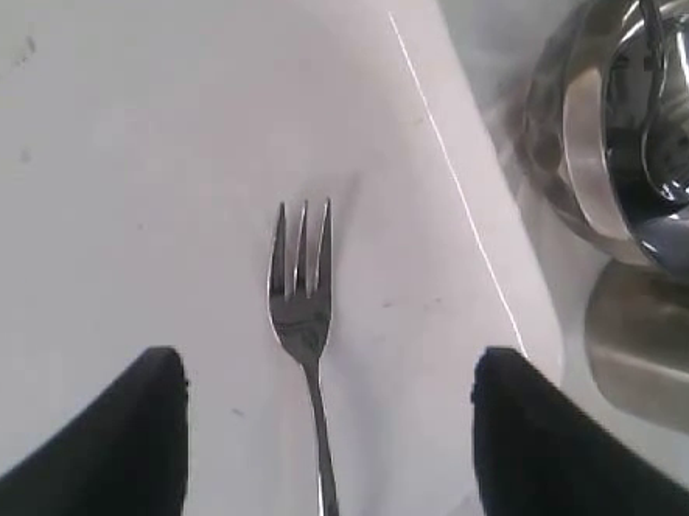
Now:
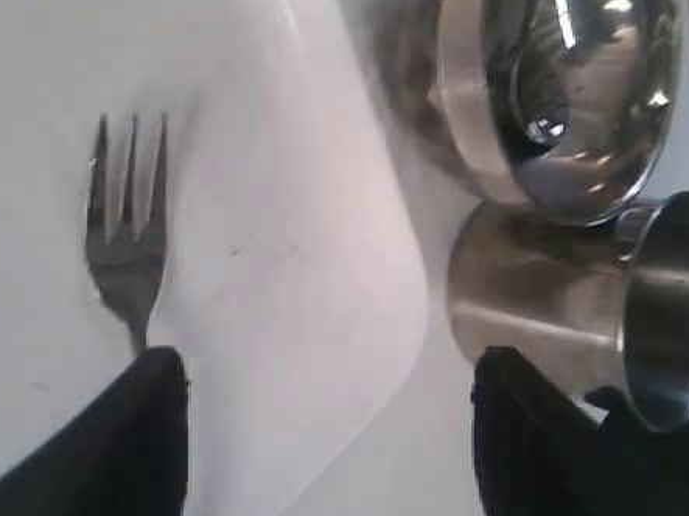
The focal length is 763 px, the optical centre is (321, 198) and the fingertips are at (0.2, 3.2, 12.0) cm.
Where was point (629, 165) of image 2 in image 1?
out of view
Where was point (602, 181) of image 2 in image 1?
out of view
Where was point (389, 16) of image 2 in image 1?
[520, 102]
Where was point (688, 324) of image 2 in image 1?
out of view
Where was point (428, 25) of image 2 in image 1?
[555, 109]
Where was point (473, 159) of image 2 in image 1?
[598, 225]
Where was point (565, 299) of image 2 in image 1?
out of view
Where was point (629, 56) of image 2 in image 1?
out of view
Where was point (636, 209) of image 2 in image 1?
out of view
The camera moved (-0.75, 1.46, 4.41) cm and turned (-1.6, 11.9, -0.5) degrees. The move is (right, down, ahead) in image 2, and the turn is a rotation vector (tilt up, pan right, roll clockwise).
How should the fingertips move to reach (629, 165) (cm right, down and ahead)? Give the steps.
Same point in image 1: out of view, so can't triangulate
Depth by eye ~ 27.1 cm
Right of the camera = (x - centre x) * depth / focal length = (629 - 321) * 27.1 / 763 = 10.9 cm
Down from the camera = (y - centre y) * depth / focal length = (165 - 198) * 27.1 / 763 = -1.2 cm
Offset = (right, down, depth) - fingertips = (10.9, -1.2, 27.1) - (0.2, 3.2, 12.0) = (10.7, -4.4, 15.1) cm
If I closed now, would that point be between the fingertips? no
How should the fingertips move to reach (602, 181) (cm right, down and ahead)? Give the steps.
Same point in image 1: out of view, so can't triangulate
Depth by eye ~ 26.9 cm
Right of the camera = (x - centre x) * depth / focal length = (602 - 321) * 26.9 / 763 = 9.9 cm
Down from the camera = (y - centre y) * depth / focal length = (181 - 198) * 26.9 / 763 = -0.6 cm
Offset = (right, down, depth) - fingertips = (9.9, -0.6, 26.9) - (0.2, 3.2, 12.0) = (9.7, -3.8, 14.9) cm
If I closed now, would that point be between the fingertips? no
